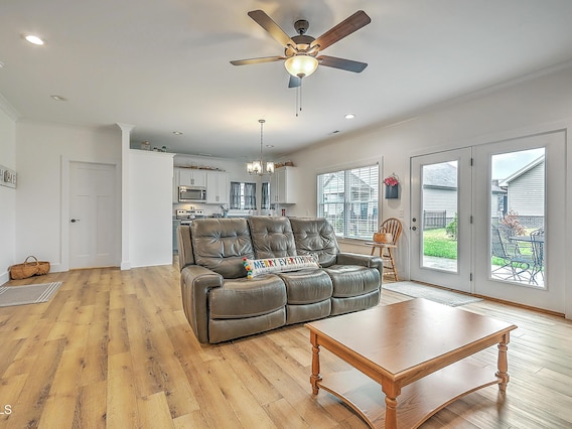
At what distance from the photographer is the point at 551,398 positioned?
178cm

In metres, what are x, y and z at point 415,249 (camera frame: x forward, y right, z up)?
(4.73, 2.06, -0.56)

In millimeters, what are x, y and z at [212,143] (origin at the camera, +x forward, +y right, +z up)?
(6583, -1640, 1588)

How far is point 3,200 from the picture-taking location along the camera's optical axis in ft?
14.5

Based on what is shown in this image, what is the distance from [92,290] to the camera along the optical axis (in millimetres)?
4040

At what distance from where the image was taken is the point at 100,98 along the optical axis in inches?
156

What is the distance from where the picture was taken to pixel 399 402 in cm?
163

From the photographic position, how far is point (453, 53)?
2866mm

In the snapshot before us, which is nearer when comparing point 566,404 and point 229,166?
point 566,404

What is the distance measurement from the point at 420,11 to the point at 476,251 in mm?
2996

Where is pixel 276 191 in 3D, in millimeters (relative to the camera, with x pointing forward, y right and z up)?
(7896, -262, 604)

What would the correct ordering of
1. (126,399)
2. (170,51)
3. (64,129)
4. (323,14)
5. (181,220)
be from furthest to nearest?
(181,220) > (64,129) > (170,51) > (323,14) > (126,399)

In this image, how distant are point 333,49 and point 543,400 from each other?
3.05 metres

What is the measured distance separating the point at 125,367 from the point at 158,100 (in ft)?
11.0

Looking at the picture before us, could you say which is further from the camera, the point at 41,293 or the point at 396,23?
the point at 41,293

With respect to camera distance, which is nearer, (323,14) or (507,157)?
(323,14)

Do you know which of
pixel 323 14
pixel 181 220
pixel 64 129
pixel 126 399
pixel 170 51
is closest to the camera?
pixel 126 399

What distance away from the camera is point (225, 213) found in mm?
8273

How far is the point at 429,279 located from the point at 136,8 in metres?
4.78

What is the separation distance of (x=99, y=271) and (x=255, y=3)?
16.8ft

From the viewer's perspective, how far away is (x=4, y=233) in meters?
4.50

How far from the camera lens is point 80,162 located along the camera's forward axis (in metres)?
5.46

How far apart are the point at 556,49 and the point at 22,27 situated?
4.76 metres
